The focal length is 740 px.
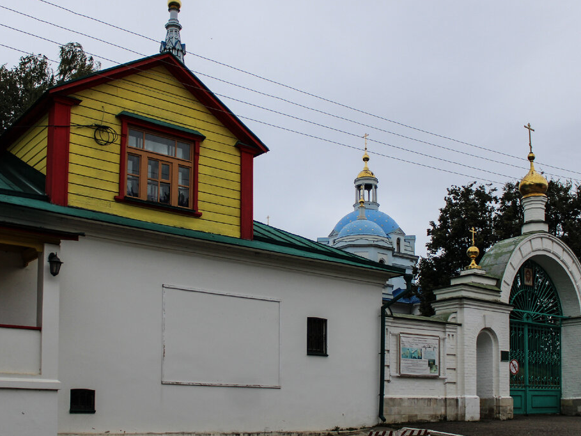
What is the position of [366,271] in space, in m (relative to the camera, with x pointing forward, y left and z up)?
(15.69, -1.62, -1.14)

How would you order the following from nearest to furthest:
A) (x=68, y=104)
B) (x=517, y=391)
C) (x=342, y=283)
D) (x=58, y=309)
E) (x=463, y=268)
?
(x=58, y=309), (x=68, y=104), (x=342, y=283), (x=517, y=391), (x=463, y=268)

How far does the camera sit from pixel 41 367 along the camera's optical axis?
1009 cm

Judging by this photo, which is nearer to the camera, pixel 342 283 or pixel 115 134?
pixel 115 134

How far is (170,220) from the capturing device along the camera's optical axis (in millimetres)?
13265

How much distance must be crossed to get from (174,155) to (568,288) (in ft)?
45.0

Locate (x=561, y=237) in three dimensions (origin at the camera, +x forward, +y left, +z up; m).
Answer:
(35.03, -12.82, -0.92)

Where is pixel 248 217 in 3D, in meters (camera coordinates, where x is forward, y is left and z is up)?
(14.48, 0.82, 0.01)

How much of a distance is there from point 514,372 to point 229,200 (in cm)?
1031

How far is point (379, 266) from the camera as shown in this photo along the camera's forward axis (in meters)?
15.8

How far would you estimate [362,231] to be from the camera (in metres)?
54.5

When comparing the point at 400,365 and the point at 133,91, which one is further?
the point at 400,365

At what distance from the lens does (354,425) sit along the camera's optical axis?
15221 millimetres

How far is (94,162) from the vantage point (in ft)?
41.3

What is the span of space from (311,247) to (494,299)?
639 centimetres

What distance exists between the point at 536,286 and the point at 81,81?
576 inches

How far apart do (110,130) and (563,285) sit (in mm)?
14972

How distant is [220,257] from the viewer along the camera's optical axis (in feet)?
44.2

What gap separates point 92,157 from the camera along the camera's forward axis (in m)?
12.6

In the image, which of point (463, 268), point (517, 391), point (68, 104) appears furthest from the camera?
point (463, 268)

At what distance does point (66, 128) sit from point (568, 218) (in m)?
29.1

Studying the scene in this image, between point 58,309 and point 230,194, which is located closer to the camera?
point 58,309

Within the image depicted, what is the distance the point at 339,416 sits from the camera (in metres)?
15.0
